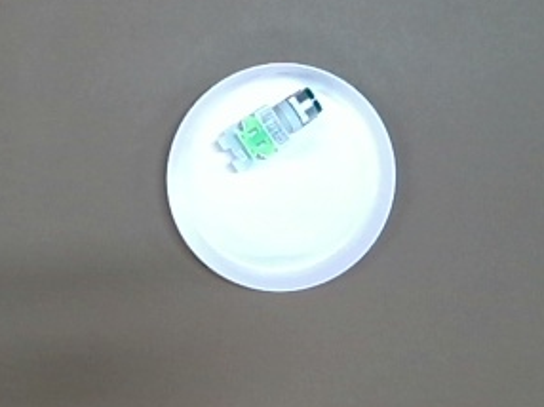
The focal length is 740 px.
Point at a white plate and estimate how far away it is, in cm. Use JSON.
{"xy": [291, 221], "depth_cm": 61.1}
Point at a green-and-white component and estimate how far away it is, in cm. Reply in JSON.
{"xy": [259, 135], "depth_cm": 57.8}
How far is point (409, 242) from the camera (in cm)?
61.3
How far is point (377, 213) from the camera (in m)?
0.60
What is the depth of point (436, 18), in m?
0.59
